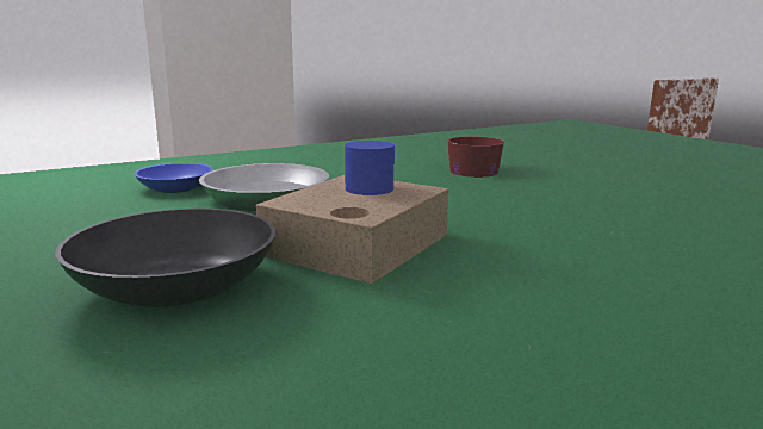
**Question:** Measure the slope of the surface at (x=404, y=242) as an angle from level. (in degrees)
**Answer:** 90

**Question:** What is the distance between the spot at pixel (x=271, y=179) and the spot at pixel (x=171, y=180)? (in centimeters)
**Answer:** 11.7

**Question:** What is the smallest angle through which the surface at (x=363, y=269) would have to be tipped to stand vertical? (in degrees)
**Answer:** 0

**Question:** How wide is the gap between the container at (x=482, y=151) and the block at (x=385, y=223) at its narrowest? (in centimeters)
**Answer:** 22.2

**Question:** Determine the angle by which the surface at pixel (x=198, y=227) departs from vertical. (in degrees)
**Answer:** 34

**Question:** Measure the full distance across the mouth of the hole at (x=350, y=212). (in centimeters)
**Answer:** 3.1

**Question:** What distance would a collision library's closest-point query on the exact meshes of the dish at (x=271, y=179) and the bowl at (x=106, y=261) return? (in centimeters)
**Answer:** 10.3

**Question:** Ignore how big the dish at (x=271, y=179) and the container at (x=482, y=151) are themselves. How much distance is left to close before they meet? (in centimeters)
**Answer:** 18.3

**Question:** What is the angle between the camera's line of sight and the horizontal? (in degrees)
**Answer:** 17

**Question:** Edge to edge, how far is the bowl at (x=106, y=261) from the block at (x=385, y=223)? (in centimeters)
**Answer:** 0.6

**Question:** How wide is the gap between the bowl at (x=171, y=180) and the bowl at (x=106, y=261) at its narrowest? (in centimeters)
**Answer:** 18.1

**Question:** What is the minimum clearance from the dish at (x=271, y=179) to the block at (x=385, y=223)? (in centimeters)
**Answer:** 4.7

